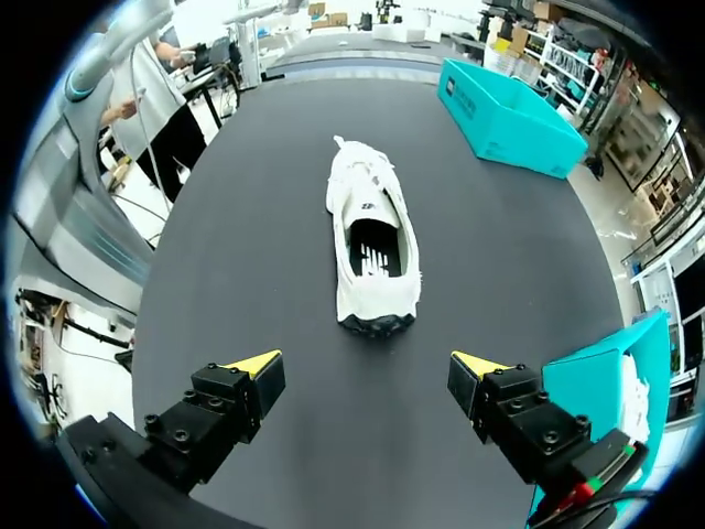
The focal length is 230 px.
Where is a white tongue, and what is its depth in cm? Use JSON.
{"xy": [370, 204], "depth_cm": 23.5}
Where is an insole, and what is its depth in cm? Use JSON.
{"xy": [372, 237], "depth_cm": 24.8}
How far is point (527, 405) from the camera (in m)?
0.053
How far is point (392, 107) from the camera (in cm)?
49.8
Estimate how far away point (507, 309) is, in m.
0.280
